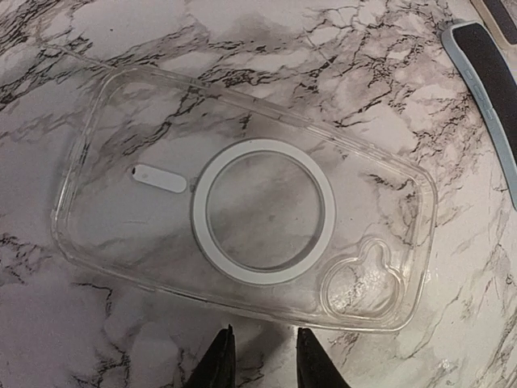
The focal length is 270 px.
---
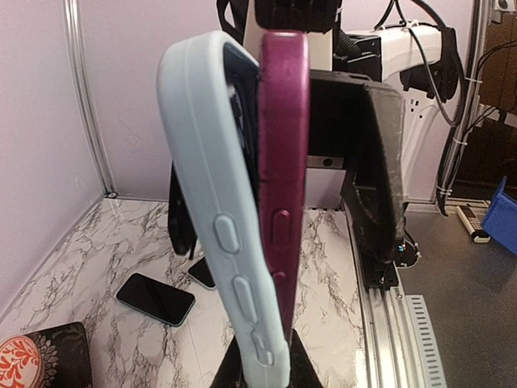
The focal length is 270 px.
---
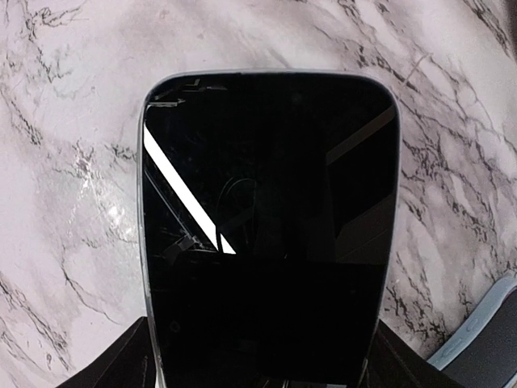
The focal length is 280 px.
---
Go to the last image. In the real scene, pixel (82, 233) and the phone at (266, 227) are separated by 7cm, point to point.
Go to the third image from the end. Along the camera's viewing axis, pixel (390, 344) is 11cm out.
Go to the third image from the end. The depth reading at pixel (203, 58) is 10cm.
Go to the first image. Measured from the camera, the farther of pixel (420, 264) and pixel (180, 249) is pixel (420, 264).
